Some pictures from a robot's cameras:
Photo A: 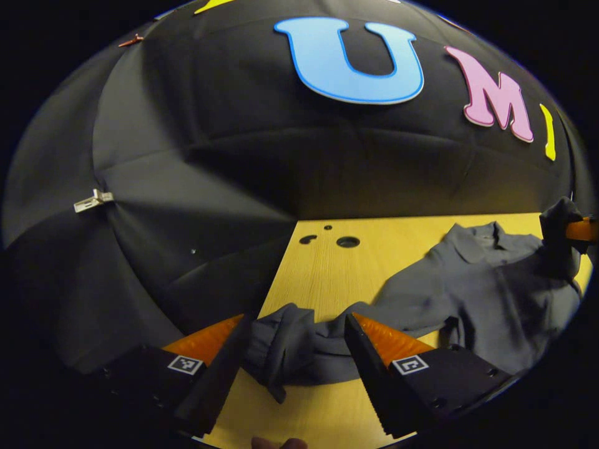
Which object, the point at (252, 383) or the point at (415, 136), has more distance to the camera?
point at (415, 136)
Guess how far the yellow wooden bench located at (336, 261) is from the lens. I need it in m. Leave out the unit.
0.404
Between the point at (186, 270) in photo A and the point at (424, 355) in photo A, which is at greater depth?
point at (186, 270) in photo A
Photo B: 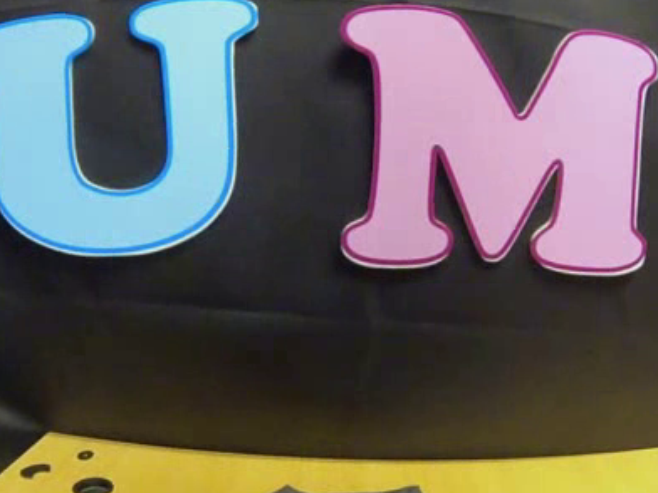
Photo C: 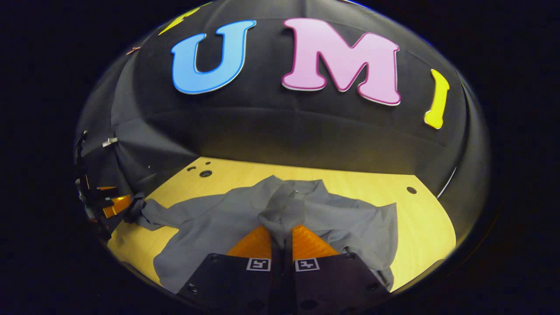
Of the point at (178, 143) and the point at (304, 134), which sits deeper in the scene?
point at (178, 143)
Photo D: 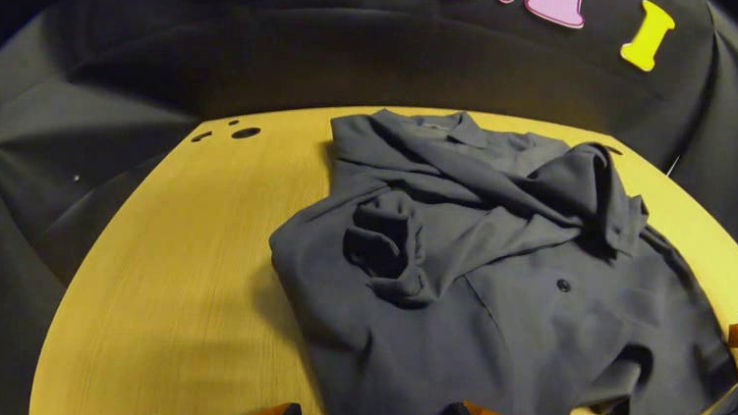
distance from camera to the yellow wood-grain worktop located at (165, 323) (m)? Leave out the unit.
0.193
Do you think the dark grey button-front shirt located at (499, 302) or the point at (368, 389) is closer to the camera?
point at (368, 389)
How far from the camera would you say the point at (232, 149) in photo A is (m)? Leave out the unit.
0.426
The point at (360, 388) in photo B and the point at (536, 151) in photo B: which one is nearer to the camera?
point at (536, 151) in photo B
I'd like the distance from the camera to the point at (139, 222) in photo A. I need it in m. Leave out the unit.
0.380
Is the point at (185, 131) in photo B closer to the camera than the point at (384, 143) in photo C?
No.
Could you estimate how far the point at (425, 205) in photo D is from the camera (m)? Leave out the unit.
0.313
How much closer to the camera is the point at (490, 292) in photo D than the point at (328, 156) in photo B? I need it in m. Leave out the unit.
0.339
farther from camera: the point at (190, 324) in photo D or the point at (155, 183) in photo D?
point at (155, 183) in photo D
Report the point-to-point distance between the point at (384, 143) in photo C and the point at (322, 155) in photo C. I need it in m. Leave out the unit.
0.240
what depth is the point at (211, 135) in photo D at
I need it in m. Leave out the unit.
0.544
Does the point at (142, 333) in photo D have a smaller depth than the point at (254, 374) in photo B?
Yes.
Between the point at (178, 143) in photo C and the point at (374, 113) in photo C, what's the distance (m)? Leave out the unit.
0.746
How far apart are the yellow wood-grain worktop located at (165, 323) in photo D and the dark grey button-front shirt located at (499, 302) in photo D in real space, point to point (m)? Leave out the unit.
0.249
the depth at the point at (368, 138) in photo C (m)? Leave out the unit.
0.396
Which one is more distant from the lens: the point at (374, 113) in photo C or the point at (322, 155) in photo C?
point at (322, 155) in photo C
